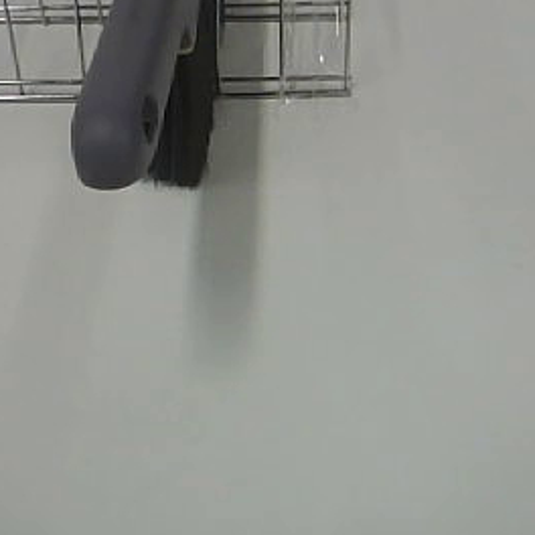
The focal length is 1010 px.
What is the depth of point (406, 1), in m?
0.628
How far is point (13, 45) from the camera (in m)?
0.579
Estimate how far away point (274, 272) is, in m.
0.480
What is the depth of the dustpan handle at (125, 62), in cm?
37.1
